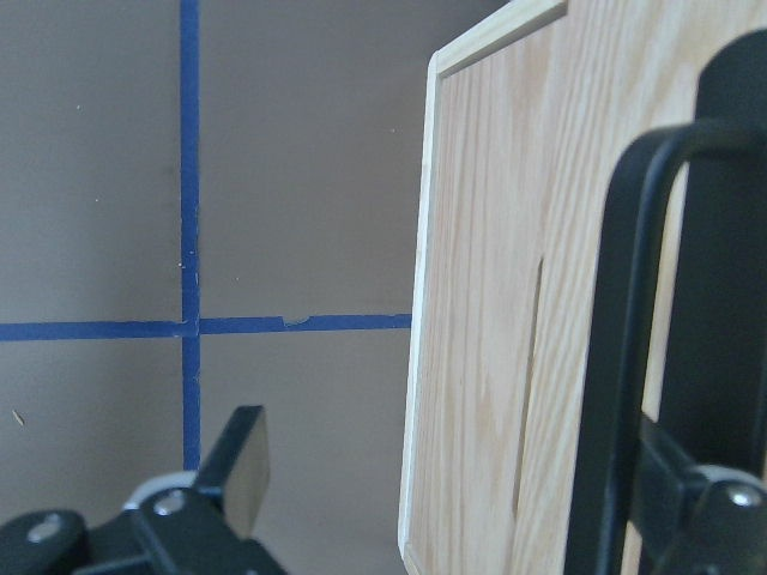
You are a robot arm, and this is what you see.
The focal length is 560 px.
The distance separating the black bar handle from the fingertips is 8.7 centimeters.
